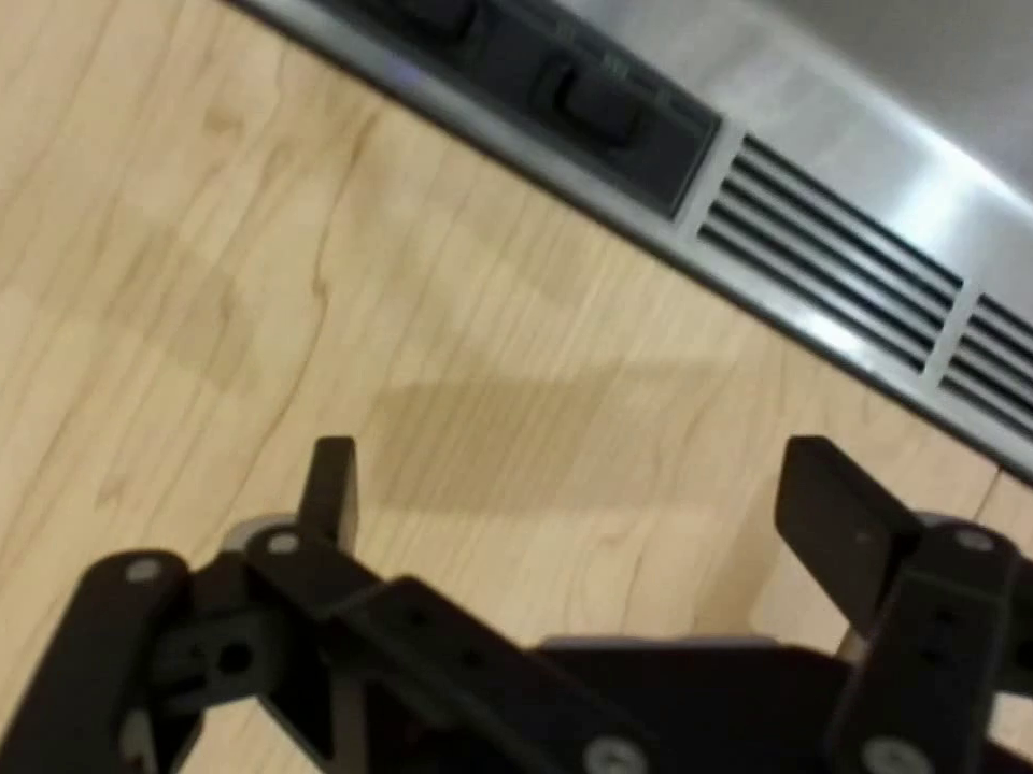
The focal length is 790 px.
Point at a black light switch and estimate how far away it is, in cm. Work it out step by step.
Position in the image: (597, 105)
Opposite edges: (559, 86), (637, 125)
Size in pixels = sqrt((637 - 559)**2 + (125 - 86)**2) = 87 px
Actual size ~ 2.1 cm
Distance = focal length * actual size / size in pixels = 790 * 2.1 / 87 = 19.1 cm
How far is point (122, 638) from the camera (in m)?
0.095
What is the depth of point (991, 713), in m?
0.077
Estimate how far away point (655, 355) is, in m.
0.202
